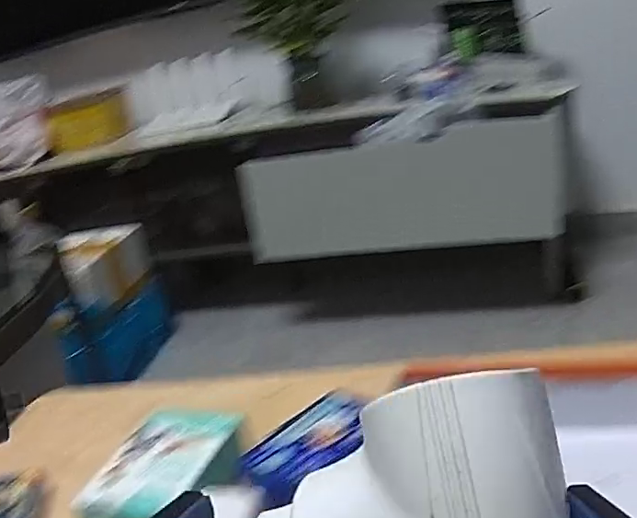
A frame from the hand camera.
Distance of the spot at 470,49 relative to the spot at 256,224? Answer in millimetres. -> 665 millimetres
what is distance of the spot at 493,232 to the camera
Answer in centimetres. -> 131.6 centimetres
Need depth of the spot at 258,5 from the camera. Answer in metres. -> 1.470 metres
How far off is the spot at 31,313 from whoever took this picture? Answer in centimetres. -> 65.5 centimetres
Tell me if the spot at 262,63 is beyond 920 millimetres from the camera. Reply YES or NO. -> YES
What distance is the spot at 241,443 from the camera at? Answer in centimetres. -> 42.6 centimetres
